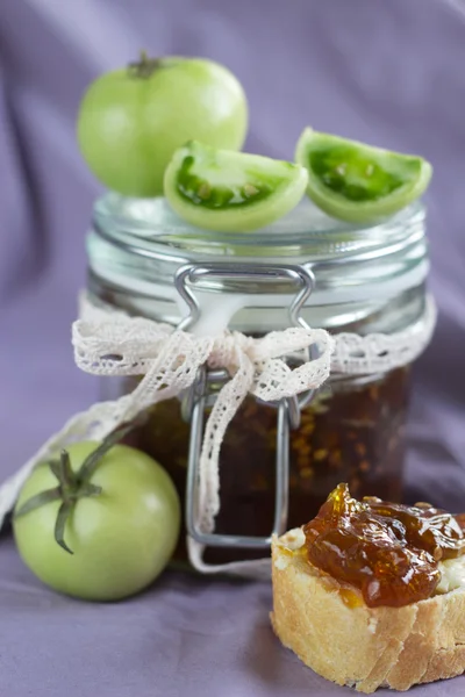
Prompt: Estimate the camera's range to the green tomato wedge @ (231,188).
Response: 490 millimeters

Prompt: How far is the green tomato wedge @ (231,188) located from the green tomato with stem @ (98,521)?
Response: 100 millimeters

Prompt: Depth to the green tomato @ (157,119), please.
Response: 516 millimeters

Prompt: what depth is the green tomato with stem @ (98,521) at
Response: 486 millimeters

